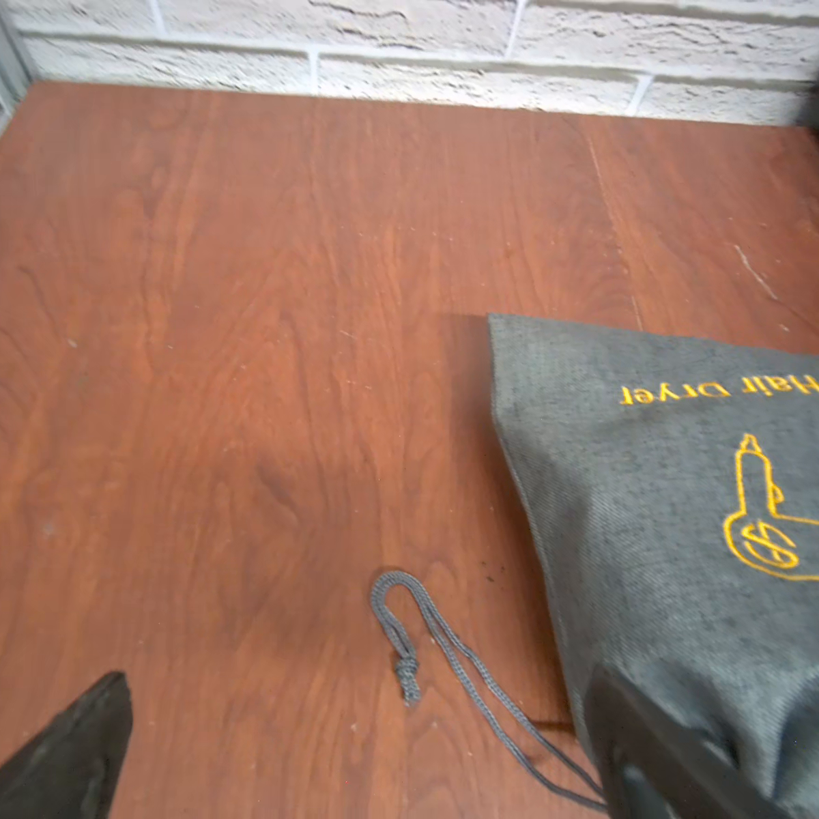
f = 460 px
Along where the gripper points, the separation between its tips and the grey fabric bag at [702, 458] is 117 mm.
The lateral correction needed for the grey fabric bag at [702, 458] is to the right.
